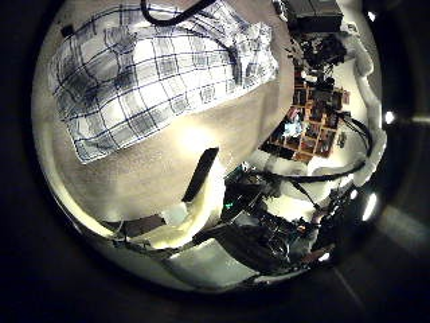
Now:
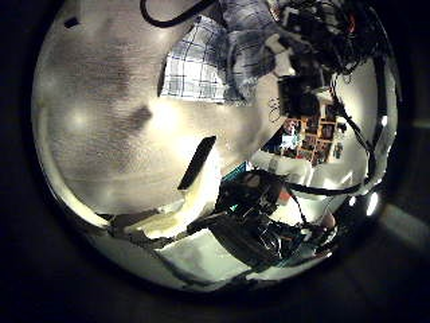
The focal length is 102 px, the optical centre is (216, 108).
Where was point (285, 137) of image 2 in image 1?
[288, 126]
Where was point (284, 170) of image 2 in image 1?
[280, 173]
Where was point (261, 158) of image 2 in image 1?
[257, 158]
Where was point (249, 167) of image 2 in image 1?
[245, 166]
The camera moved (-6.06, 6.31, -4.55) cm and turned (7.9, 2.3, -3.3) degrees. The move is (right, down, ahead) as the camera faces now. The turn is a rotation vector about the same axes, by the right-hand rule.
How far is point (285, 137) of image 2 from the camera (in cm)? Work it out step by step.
Same point in image 1: (288, 126)
Lens distortion: too large to triangulate
Depth by eye ~ 138.7 cm
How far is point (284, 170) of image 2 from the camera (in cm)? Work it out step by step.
Same point in image 1: (280, 173)
Lens distortion: too large to triangulate
Depth by eye ~ 36.1 cm
